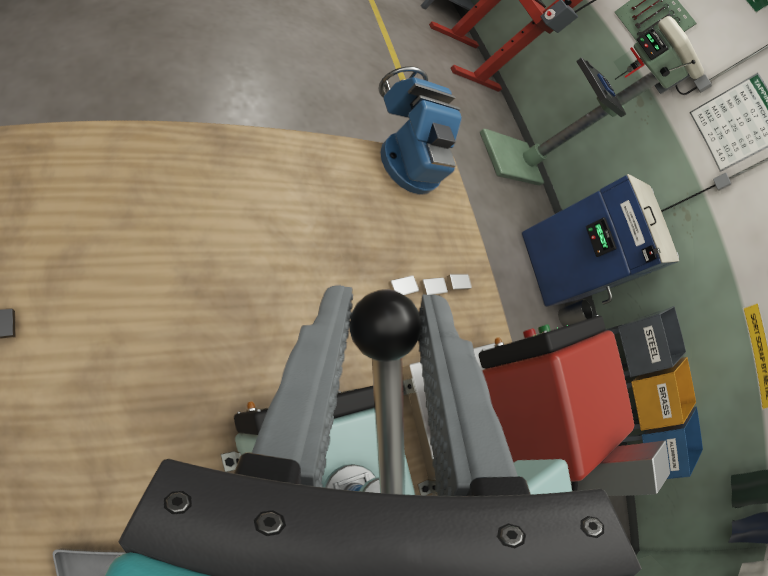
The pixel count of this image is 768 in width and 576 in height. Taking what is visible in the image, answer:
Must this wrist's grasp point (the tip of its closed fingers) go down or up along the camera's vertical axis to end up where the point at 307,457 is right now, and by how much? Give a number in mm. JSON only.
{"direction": "down", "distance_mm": 27}

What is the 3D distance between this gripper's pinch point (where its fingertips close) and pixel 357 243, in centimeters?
61.4

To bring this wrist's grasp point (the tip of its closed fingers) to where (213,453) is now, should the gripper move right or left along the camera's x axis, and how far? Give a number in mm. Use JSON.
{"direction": "left", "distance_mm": 252}

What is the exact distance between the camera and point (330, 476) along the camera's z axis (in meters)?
0.440

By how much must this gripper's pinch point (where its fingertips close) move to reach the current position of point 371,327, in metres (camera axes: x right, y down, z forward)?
(-0.005, 0.005, -0.029)

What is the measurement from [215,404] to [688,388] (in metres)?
2.818

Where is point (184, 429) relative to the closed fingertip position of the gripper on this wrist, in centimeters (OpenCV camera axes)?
(-29.0, 19.7, 33.1)

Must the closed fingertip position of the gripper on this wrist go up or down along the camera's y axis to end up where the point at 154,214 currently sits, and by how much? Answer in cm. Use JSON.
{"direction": "up", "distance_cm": 13.0}

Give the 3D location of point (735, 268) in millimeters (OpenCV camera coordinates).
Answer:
(2247, -125, 1820)

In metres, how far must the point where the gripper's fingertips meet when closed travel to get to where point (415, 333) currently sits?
0.028

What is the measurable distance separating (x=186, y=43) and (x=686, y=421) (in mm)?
3605

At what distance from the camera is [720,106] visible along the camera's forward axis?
1.728 meters

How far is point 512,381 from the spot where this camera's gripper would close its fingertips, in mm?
440

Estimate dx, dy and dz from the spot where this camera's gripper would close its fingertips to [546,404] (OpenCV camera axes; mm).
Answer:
(223, 152, 329)

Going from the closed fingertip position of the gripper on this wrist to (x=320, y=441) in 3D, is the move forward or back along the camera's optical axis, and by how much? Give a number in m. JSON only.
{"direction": "back", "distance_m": 0.086}

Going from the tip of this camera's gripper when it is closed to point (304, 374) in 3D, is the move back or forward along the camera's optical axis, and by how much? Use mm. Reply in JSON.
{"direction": "back", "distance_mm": 65}

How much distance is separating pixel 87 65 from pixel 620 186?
2.877 m

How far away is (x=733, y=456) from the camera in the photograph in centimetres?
177.3

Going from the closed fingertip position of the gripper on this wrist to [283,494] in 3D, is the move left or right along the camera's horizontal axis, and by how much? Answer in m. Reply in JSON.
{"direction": "left", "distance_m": 0.017}

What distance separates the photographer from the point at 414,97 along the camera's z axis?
0.846m
